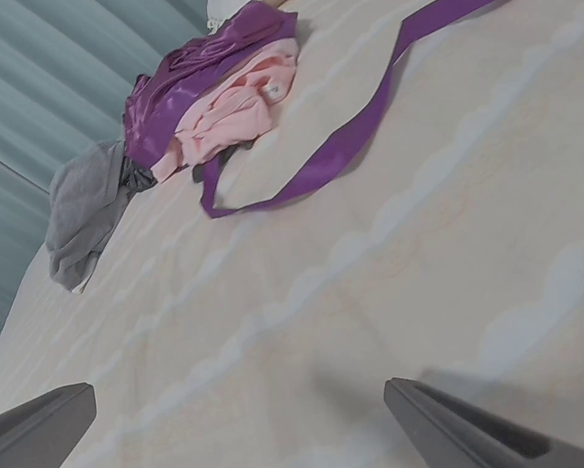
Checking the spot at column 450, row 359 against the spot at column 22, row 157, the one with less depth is the spot at column 450, row 359.
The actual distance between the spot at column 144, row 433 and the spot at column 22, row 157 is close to 179.9 centimetres.
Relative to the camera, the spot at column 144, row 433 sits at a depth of 17.1 centimetres.
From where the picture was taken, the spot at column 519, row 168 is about 11.8 centimetres away.
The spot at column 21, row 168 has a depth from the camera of 131.0 centimetres.
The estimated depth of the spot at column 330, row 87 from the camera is 24.1 centimetres.
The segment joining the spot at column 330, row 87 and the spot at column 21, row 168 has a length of 183.1 centimetres.
